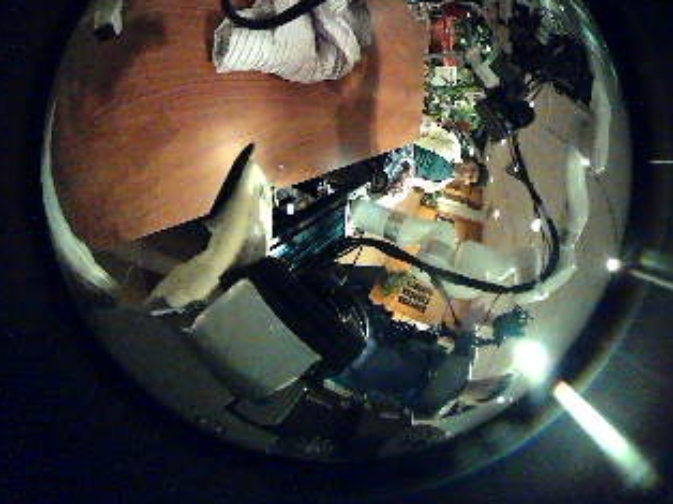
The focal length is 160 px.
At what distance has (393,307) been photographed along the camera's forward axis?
4703 millimetres

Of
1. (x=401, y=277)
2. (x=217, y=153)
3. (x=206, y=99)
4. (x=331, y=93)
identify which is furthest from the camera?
(x=401, y=277)

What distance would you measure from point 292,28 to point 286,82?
78mm

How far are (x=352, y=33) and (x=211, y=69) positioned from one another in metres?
0.165

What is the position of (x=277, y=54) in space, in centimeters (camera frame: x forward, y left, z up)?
(5.9, 5.4, 15.2)

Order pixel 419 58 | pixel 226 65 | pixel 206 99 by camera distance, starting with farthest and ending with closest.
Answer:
pixel 419 58 → pixel 206 99 → pixel 226 65

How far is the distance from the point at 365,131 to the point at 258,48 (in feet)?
0.982

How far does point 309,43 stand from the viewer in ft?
0.212

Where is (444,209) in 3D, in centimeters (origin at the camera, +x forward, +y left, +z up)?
(551.7, -417.4, 124.1)

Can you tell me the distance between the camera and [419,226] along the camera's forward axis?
41.5 centimetres

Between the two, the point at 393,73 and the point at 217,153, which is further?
the point at 393,73

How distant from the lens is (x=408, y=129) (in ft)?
1.578

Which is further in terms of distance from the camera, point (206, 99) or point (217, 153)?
point (217, 153)

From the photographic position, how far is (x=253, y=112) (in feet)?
0.390

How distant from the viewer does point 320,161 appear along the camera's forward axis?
0.239 m

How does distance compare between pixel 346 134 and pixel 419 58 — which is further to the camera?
pixel 419 58

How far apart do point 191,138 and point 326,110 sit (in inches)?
7.86

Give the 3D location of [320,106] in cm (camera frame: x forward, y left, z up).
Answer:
(17.1, 2.6, 20.8)

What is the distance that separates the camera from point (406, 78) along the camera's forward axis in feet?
0.957

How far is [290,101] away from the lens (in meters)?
0.137

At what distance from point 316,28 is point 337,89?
0.124 meters

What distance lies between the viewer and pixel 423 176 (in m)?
1.151

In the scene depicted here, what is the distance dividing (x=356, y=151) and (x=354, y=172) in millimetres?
654
